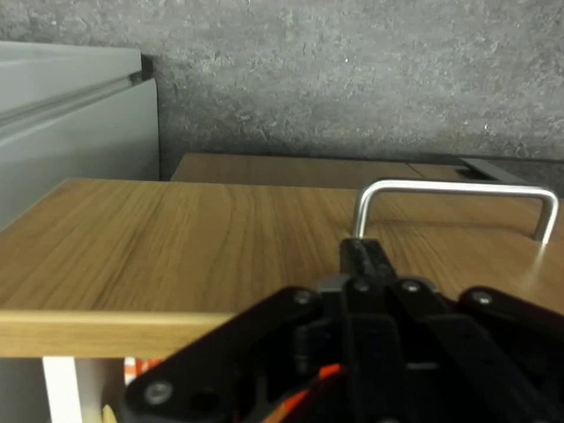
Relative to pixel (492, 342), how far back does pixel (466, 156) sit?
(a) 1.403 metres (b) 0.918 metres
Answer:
(b)
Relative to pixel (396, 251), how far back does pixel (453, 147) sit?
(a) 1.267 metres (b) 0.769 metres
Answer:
(b)
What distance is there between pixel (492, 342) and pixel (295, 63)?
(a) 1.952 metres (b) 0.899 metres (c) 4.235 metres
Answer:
(b)
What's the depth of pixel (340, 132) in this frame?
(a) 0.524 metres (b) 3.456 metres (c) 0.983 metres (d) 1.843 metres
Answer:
(c)
